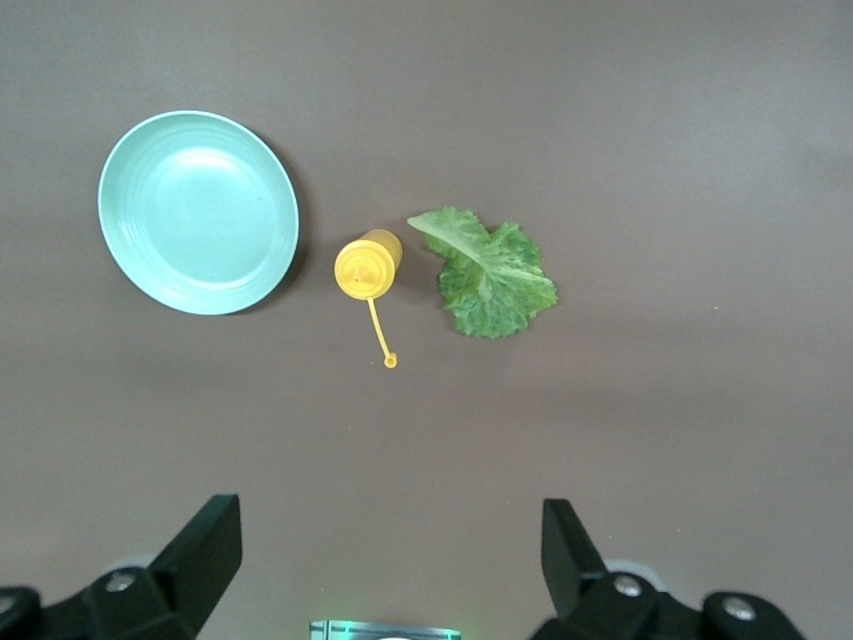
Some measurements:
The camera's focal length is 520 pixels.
The mint-green plate seen at (196, 200) measures 19.7cm across.
